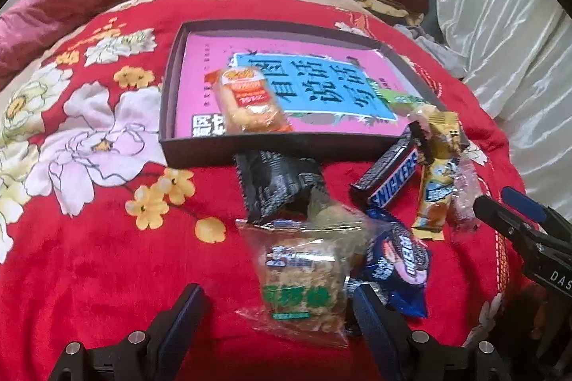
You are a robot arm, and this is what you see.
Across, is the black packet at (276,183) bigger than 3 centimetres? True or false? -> True
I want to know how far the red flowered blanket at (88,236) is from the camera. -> About 11.4 centimetres
